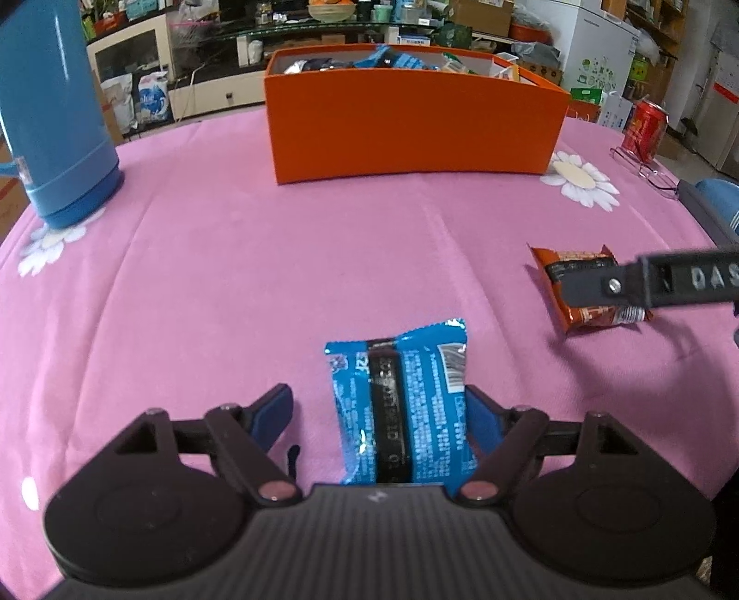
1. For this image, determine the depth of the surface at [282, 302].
Depth: 20.6 cm.
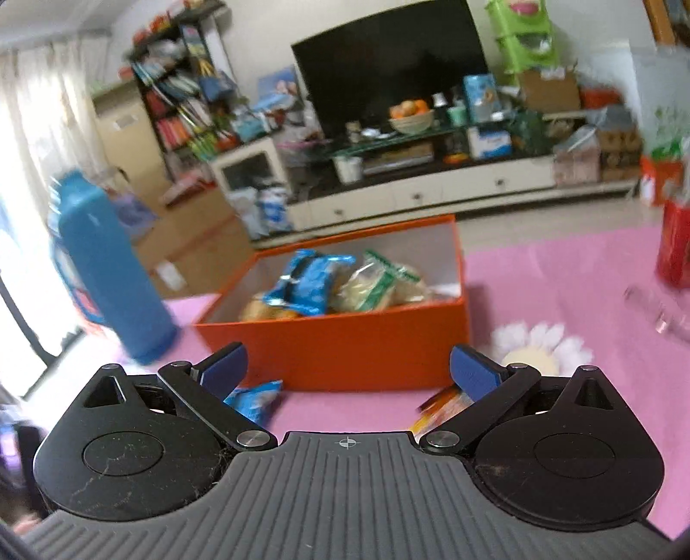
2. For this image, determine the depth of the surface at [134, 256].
Depth: 47.1 cm.
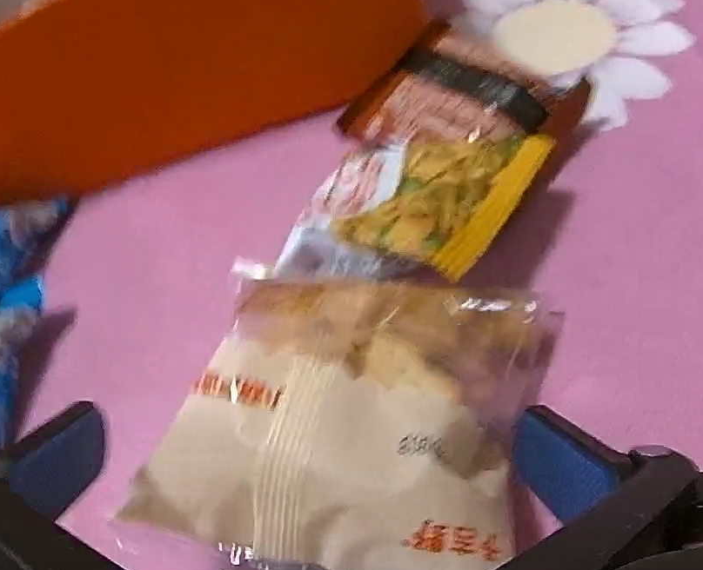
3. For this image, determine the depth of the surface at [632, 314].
Depth: 18.1 cm.
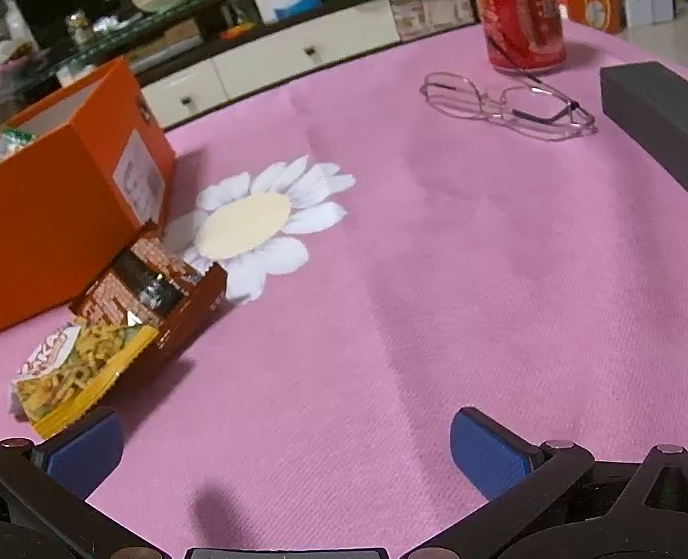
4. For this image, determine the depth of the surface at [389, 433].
Depth: 16.6 cm.
